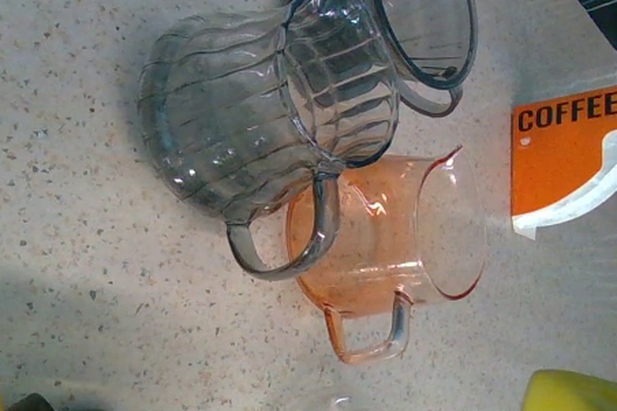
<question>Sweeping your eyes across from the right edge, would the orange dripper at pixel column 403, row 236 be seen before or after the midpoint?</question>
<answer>before</answer>
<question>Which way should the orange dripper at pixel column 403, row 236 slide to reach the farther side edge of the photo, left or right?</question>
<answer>left</answer>
